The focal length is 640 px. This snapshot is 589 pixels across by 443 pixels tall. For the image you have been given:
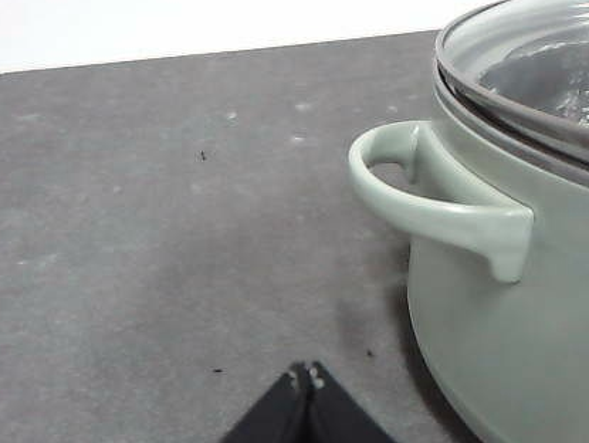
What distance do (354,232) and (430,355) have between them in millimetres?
154

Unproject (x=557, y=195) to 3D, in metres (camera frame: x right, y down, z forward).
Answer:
(0.071, -0.007, 0.175)

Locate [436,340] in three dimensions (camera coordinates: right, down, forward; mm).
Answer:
(56, 47, 251)

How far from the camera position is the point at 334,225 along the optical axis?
41.2 centimetres

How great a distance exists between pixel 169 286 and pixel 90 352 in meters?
0.06

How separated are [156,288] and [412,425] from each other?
0.17m

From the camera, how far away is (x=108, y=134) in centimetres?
56.5

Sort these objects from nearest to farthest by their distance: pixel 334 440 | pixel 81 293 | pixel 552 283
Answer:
1. pixel 334 440
2. pixel 552 283
3. pixel 81 293

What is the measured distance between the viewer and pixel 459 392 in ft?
0.79

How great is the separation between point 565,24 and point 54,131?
1.425 feet

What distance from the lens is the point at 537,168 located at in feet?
0.59

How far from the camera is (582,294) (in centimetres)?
17.7

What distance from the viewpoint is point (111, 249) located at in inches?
15.89

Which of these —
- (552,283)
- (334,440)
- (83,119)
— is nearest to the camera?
(334,440)

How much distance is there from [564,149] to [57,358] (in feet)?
0.84

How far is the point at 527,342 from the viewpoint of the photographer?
200mm

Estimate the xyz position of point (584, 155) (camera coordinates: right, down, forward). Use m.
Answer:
(0.075, -0.017, 0.167)

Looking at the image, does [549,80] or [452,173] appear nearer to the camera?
[452,173]

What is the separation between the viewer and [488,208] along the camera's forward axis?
186mm

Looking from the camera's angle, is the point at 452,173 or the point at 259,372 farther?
the point at 259,372

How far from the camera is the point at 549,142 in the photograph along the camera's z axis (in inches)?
6.90

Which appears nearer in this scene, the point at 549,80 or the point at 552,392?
the point at 552,392

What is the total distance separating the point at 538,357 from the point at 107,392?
19.5 centimetres
